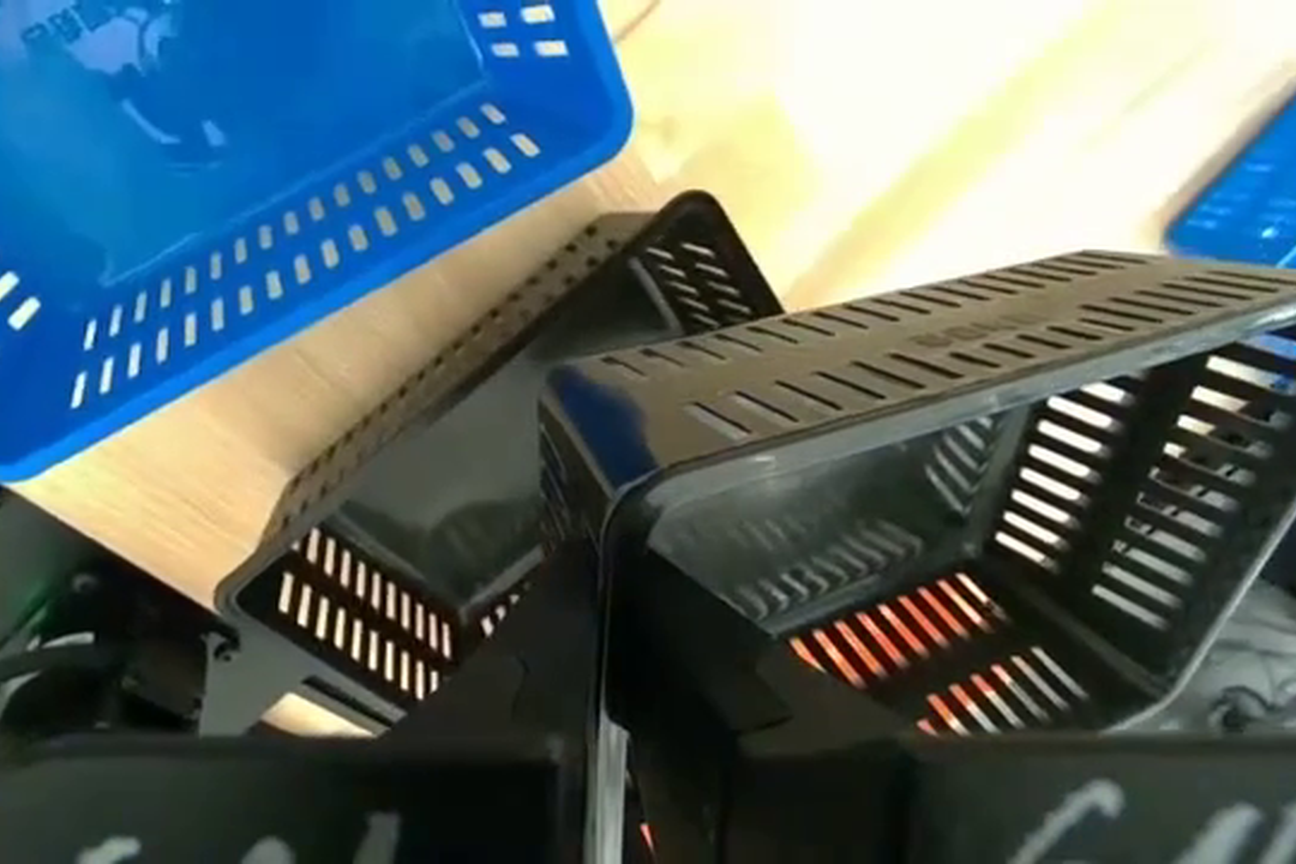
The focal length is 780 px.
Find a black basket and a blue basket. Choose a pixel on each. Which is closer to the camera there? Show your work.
Black basket: at (387, 572), depth: about 26.7 cm
Blue basket: at (104, 183), depth: about 19.5 cm
Compare the depths: 19.5 < 26.7
Answer: blue basket
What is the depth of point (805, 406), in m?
0.11
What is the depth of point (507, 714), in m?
0.06
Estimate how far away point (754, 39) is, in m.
0.26
